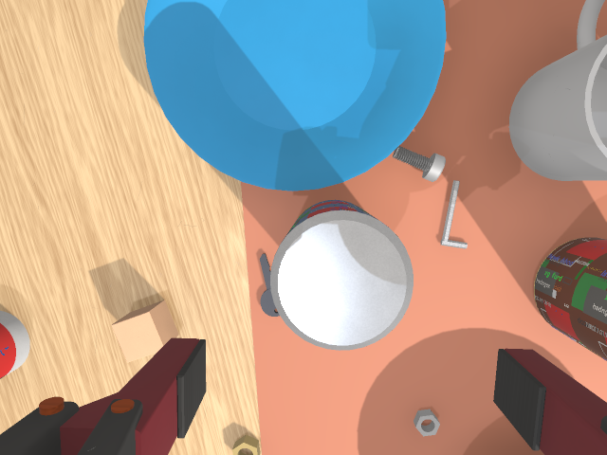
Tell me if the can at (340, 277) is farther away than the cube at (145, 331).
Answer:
No
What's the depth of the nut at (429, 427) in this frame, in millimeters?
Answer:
Around 314 millimeters
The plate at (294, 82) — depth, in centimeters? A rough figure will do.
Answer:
Around 29 centimeters
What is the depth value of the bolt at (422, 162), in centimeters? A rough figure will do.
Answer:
Around 28 centimeters
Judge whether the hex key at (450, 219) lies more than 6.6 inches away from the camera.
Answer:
Yes
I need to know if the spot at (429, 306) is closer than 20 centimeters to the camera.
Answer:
No
